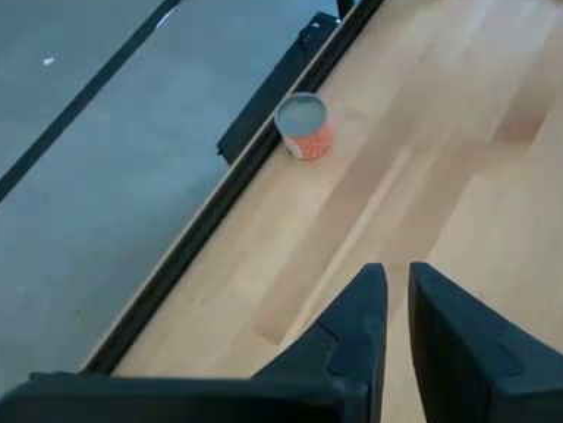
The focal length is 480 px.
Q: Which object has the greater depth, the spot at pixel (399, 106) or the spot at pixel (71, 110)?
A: spot at pixel (71, 110)
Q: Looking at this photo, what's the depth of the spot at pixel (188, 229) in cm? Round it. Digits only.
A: 60
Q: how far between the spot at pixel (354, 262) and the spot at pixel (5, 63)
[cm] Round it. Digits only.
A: 206
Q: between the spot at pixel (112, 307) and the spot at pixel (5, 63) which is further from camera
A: spot at pixel (5, 63)
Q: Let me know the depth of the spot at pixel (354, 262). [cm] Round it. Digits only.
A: 55
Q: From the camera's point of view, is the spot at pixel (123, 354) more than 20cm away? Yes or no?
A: yes
